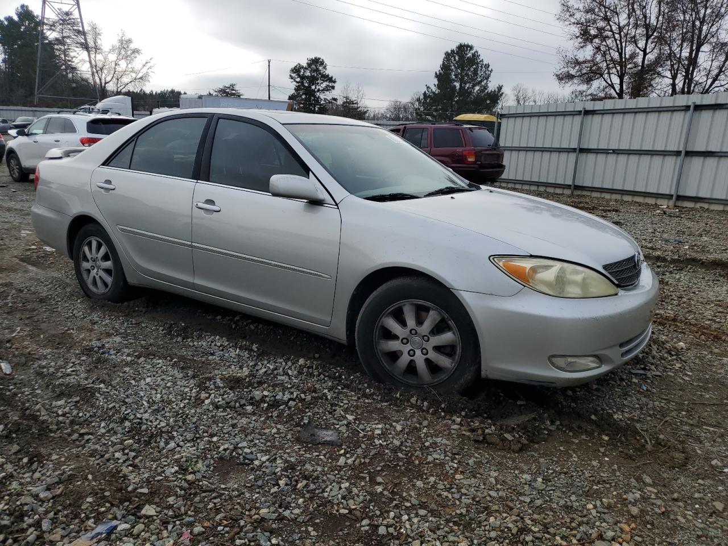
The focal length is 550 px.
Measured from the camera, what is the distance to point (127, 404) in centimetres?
310

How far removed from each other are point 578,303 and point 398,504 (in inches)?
52.7

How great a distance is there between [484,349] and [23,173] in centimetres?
1470

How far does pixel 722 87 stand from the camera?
2788 centimetres

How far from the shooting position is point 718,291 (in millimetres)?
5719

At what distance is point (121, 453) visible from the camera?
8.75 feet

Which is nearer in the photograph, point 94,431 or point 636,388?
point 94,431

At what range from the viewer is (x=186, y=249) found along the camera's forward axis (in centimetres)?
399

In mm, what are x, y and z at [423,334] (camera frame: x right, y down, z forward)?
(334, 343, 3072)

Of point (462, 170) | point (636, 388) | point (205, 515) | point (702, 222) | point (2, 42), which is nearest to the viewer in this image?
point (205, 515)

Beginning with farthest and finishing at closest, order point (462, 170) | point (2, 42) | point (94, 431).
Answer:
1. point (2, 42)
2. point (462, 170)
3. point (94, 431)

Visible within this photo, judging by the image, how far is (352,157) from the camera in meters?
3.80

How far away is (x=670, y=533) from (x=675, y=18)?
32231mm

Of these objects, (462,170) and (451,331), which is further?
(462,170)

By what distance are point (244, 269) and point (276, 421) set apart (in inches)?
44.8

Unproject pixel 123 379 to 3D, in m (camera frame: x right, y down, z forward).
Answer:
(-1.51, 0.66, 3.42)

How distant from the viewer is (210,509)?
229cm

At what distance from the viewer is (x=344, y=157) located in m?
3.76

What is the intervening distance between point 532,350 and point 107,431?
2232mm

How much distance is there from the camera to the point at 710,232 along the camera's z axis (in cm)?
935

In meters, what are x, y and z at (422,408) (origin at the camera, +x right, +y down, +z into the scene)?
(0.33, 0.76, 3.09)

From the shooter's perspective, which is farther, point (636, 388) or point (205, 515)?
point (636, 388)

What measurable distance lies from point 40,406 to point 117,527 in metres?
1.22
